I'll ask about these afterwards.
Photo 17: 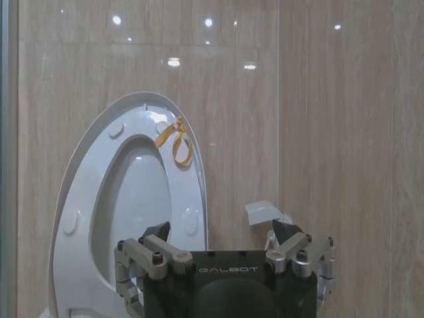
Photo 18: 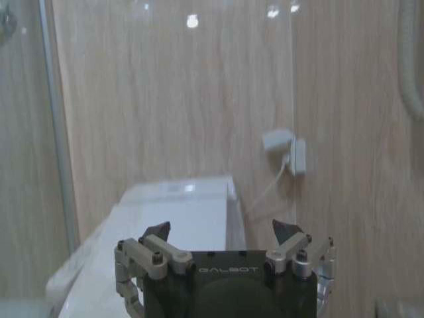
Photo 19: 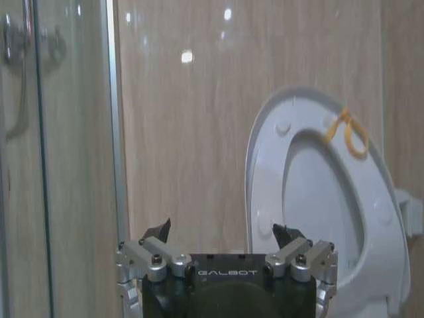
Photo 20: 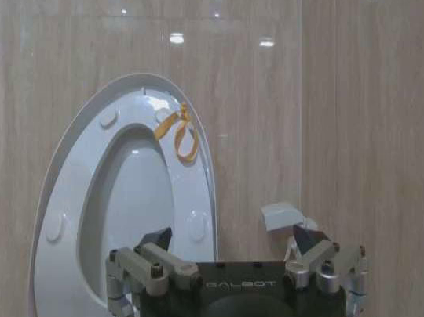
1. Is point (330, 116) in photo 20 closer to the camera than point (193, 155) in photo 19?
yes
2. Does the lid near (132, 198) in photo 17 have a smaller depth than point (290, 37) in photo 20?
yes
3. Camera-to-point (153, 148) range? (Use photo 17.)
61.0 cm
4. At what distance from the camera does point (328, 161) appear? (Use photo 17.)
49.7 cm
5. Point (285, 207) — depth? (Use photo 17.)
76.8 cm
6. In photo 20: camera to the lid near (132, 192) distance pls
61.4 cm
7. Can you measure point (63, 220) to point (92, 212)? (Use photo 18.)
12.4 cm
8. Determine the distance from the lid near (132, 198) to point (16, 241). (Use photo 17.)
57.0 cm
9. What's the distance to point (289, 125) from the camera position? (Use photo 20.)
84.2 cm
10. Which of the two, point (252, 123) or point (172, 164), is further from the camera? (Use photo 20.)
point (252, 123)
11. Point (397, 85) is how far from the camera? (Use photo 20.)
37.6 cm
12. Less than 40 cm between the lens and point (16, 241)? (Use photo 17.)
no
